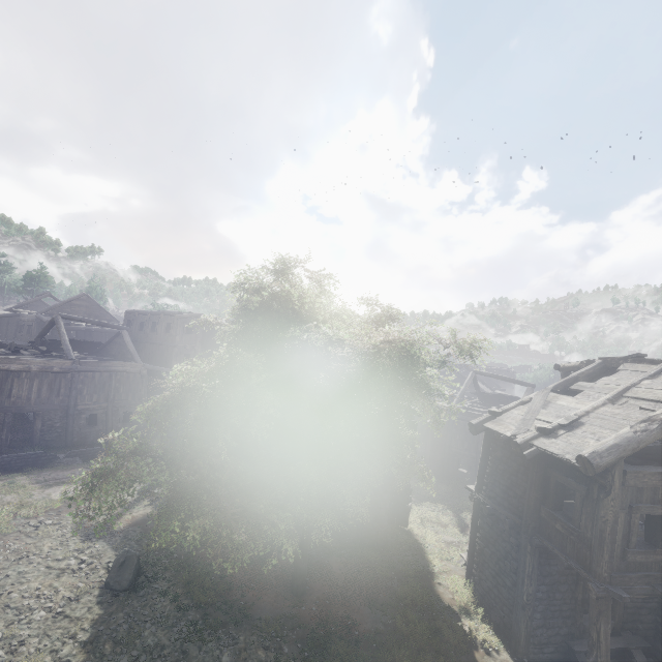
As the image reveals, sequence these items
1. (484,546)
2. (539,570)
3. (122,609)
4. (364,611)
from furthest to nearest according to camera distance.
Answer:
(484,546), (364,611), (539,570), (122,609)

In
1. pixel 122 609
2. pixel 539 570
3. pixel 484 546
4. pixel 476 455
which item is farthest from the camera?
pixel 476 455

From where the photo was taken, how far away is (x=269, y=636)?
380 inches

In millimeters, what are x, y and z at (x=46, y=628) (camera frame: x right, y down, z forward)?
(-7520, 7847, 8734)

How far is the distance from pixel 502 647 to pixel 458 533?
8119 millimetres

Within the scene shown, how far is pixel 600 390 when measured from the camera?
38.9 feet

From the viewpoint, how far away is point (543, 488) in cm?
1049

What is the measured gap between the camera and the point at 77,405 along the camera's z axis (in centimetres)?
2288

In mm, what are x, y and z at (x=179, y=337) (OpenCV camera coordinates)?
(-13634, 605, 29781)

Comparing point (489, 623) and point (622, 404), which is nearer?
point (622, 404)

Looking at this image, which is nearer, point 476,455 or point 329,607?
point 329,607

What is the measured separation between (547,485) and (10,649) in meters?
15.1

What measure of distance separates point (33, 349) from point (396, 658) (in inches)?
1124

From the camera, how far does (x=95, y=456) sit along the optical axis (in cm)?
2102

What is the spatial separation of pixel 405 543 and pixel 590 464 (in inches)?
422

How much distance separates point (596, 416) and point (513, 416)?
2611 mm

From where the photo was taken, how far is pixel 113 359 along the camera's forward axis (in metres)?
26.9

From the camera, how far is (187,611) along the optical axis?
32.7 feet

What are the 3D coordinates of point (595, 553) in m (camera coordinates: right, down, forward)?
(6.86, 5.78, 8.59)

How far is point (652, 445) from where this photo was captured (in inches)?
383

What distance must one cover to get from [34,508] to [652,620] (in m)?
23.7

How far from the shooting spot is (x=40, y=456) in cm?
1859

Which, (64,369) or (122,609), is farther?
(64,369)
